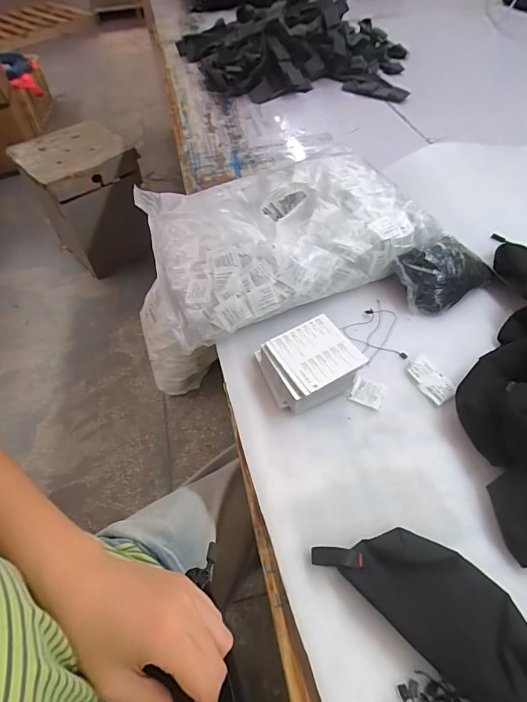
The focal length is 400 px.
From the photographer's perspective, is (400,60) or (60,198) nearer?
(400,60)

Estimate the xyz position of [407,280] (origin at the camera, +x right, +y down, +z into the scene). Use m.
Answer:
(0.224, -0.109, 0.617)

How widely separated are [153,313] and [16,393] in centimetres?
66.5

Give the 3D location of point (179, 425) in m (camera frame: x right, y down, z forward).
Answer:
(-0.297, 0.264, 1.400)

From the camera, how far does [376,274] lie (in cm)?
63.4

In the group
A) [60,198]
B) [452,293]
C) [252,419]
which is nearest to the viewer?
[252,419]

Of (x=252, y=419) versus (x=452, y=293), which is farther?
(x=452, y=293)

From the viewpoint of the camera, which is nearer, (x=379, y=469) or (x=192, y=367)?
(x=379, y=469)

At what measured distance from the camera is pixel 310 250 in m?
0.599

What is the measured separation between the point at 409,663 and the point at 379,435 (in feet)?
0.749

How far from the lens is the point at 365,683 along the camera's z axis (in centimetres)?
35.5

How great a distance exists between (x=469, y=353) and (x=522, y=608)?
1.014 ft

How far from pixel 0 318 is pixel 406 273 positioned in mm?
1781

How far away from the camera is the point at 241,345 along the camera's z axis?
1.985ft

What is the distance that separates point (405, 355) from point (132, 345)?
1.304 m

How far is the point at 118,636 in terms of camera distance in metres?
0.233

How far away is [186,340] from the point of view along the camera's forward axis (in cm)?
59.1

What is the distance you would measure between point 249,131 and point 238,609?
1.269 metres

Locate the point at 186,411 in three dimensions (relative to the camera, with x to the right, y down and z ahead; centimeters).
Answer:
(-27.8, 21.8, 143.8)

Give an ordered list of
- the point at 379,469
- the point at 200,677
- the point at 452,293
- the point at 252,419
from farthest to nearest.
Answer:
the point at 452,293 > the point at 252,419 > the point at 379,469 > the point at 200,677

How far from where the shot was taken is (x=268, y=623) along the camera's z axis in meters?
1.016

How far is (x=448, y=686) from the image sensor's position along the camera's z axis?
1.150 ft

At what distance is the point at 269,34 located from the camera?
1186 millimetres
